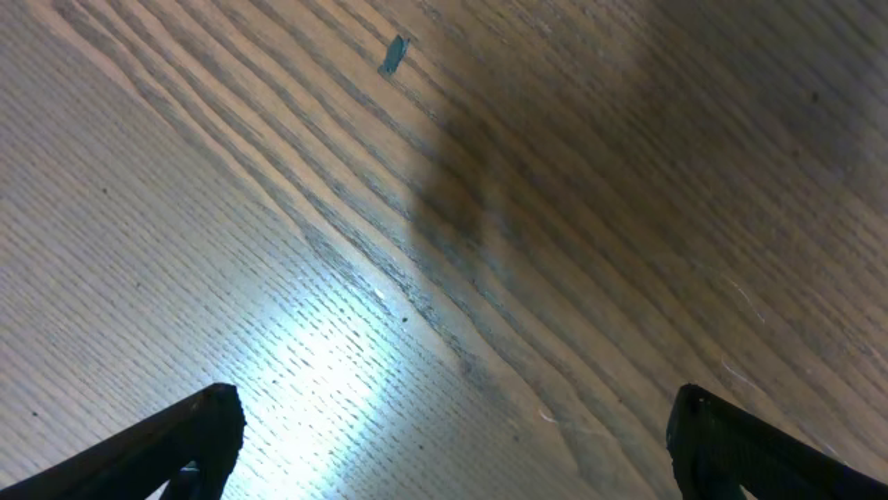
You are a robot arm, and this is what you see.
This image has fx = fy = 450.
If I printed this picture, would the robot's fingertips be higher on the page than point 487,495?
Yes.

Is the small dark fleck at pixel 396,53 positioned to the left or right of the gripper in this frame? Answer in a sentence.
The small dark fleck at pixel 396,53 is positioned to the gripper's left.

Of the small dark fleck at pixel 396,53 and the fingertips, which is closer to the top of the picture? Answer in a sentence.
The small dark fleck at pixel 396,53 is closer to the top edge than the fingertips.

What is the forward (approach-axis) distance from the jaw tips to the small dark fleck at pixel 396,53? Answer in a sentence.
The along-axis distance from the fingertips to the small dark fleck at pixel 396,53 works out to 10.8 cm.

